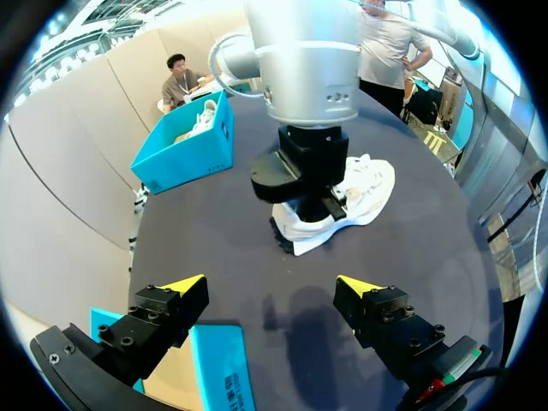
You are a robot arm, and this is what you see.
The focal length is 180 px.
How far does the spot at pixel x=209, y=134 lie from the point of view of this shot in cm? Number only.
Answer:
40.4
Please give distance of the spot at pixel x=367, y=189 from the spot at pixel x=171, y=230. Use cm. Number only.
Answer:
46.0
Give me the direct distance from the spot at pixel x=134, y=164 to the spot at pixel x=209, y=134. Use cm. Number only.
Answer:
28.1
